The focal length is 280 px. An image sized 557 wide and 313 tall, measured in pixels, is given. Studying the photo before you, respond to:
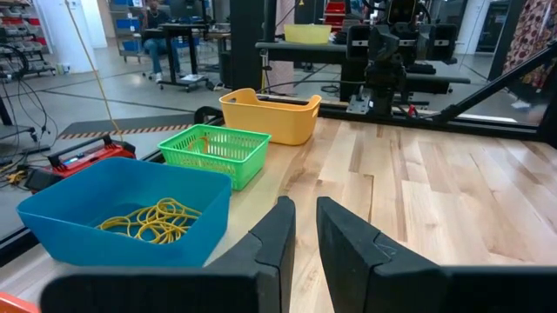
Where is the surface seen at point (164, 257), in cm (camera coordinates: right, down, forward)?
(-9.8, 8.3, 23.5)

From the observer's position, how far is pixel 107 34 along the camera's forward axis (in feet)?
18.867

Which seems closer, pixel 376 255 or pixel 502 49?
pixel 376 255

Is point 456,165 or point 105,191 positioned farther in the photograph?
point 456,165

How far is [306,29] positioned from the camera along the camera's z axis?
1146mm

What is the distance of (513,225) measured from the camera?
0.360 meters

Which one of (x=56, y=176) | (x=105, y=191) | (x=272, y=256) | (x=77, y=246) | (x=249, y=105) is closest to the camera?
(x=272, y=256)

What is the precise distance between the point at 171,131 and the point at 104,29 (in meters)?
4.409

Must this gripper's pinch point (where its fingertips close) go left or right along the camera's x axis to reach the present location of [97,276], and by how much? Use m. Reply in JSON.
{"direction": "left", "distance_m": 0.033}

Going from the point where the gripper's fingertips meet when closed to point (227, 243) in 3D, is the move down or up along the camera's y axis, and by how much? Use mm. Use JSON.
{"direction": "down", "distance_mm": 79}

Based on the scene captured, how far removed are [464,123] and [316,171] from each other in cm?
44.1

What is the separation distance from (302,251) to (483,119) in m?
0.653

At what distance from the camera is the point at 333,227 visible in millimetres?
81

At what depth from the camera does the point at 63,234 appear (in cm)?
25.9

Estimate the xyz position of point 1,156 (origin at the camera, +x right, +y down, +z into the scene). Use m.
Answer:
(-2.345, -0.026, 2.343)

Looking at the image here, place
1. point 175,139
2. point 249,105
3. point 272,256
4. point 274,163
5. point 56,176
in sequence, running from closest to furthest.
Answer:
point 272,256 → point 175,139 → point 274,163 → point 249,105 → point 56,176

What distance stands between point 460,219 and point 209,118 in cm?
54.8

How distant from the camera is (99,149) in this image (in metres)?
1.590

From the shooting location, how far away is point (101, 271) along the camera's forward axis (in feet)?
0.115

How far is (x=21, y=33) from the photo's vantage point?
15.370ft

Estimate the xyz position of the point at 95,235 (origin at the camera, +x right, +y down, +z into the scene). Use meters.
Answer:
(-0.162, 0.066, 0.244)

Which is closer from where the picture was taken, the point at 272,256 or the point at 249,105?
the point at 272,256

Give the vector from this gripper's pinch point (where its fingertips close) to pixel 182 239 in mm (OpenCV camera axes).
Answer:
(-94, 49, 130)

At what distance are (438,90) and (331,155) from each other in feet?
2.266

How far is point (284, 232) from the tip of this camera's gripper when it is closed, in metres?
0.036

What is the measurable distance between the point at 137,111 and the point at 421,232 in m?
3.767

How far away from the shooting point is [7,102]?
316.5 cm
